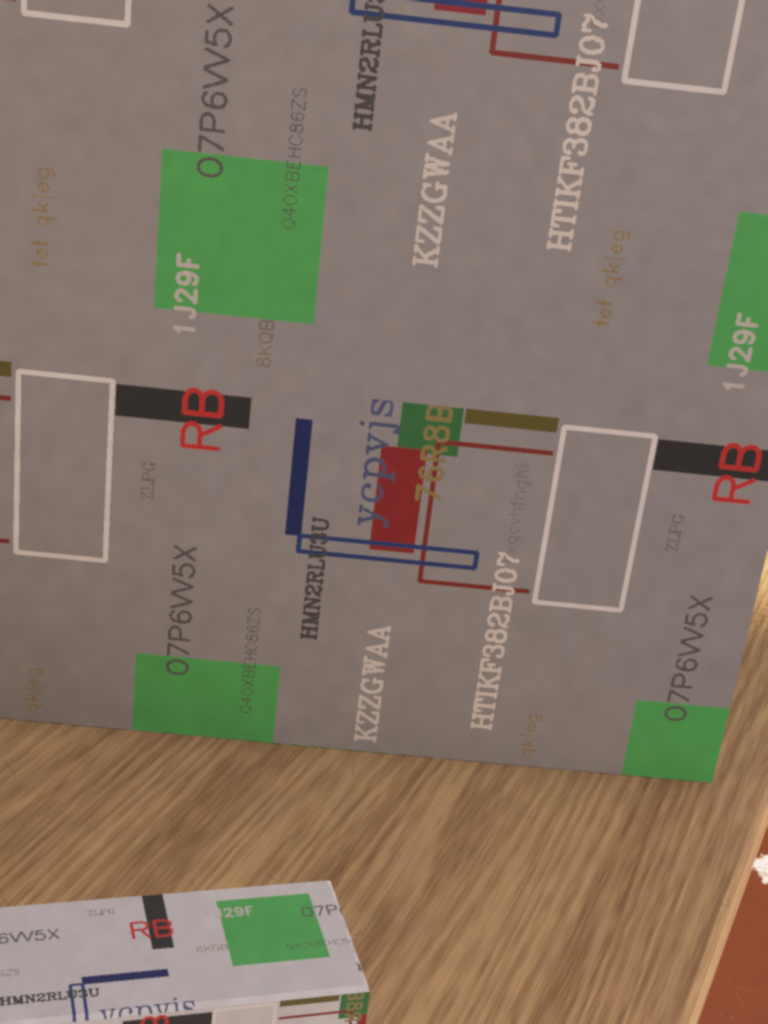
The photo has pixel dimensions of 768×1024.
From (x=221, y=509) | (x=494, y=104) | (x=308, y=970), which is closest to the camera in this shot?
(x=308, y=970)

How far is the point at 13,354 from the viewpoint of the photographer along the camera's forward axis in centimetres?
40.2

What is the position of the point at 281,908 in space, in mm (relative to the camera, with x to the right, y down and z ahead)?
(-18, 69, 283)

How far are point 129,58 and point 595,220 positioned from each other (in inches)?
4.54

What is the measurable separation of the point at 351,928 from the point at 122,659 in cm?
10.2

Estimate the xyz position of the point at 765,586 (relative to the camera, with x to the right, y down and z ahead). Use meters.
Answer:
(0.136, 0.026, 0.575)

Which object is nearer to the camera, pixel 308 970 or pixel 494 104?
pixel 308 970

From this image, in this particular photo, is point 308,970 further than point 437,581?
No

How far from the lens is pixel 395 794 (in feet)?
1.434

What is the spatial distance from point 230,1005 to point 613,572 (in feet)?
0.651

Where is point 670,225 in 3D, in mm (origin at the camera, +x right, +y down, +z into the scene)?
(69, -69, 388)

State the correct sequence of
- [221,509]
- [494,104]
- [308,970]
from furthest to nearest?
1. [221,509]
2. [494,104]
3. [308,970]

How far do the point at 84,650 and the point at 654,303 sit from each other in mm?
177

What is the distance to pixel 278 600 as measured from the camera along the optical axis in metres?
0.432

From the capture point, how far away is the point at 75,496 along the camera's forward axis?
41.9 cm

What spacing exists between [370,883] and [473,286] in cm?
15.0

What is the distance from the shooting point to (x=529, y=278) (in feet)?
1.292

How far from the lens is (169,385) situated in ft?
1.330

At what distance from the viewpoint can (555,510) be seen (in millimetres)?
421

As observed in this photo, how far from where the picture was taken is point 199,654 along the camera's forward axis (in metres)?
0.439

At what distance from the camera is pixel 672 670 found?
44.2cm

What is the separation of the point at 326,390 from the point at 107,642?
3.72 inches

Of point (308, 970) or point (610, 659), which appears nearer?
point (308, 970)
